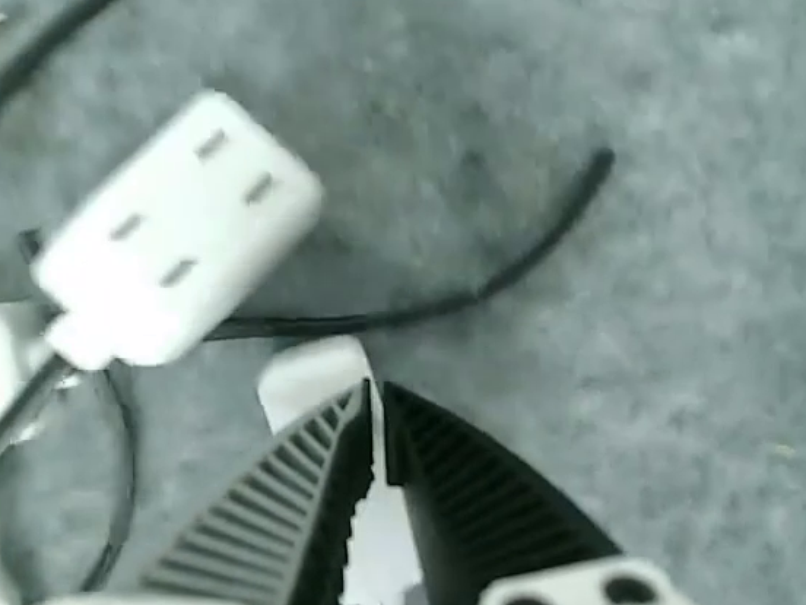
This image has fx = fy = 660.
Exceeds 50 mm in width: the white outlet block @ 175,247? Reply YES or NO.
NO
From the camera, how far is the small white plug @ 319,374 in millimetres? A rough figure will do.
Somewhere near 129 mm.
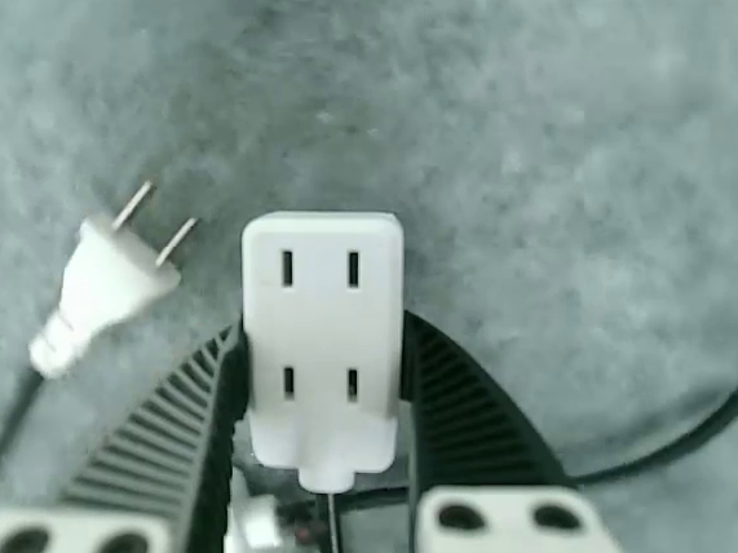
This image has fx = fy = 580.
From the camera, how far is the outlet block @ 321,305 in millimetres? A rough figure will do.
Somewhere near 111 mm.
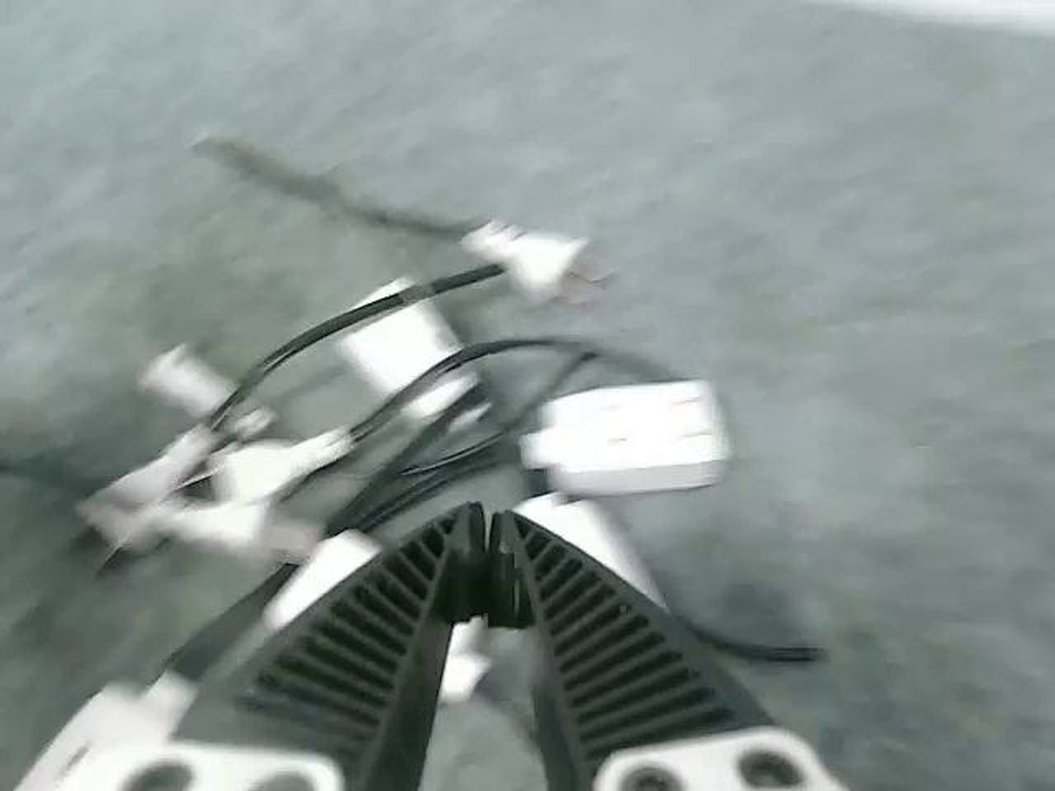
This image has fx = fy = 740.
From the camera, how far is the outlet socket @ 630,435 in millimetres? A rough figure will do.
Somewhere near 227 mm.
